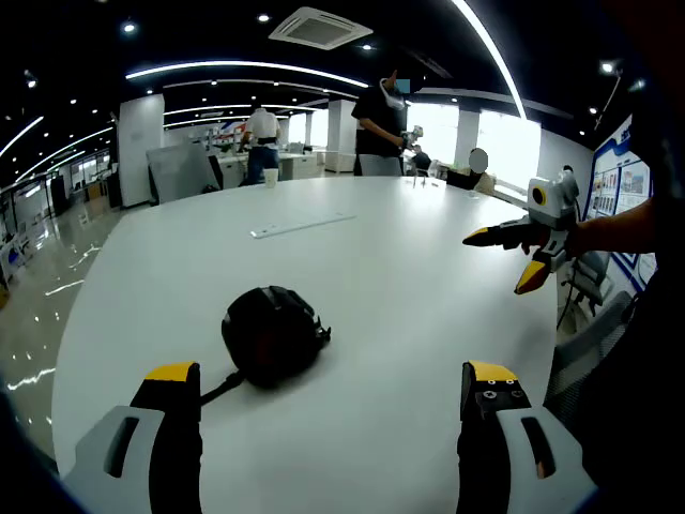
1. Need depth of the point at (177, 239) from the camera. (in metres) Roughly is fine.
0.45 m
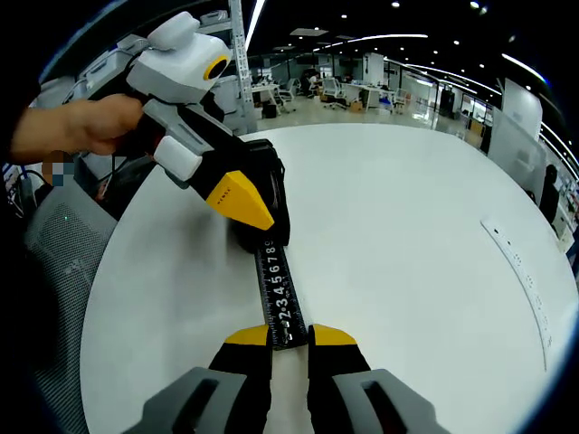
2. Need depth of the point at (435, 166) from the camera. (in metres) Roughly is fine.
0.30 m
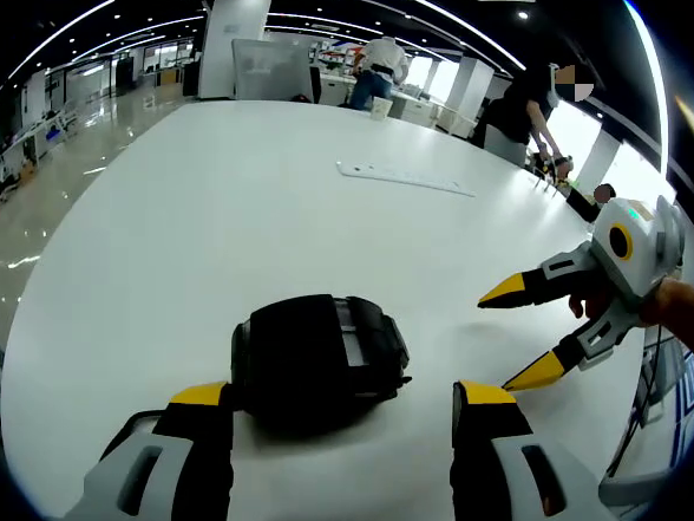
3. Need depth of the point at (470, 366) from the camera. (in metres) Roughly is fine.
0.18 m
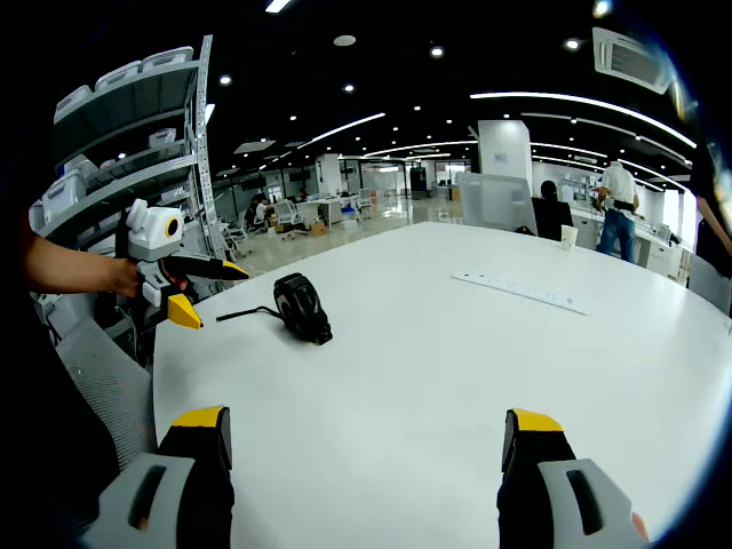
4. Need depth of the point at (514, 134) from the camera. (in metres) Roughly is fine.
3.83 m
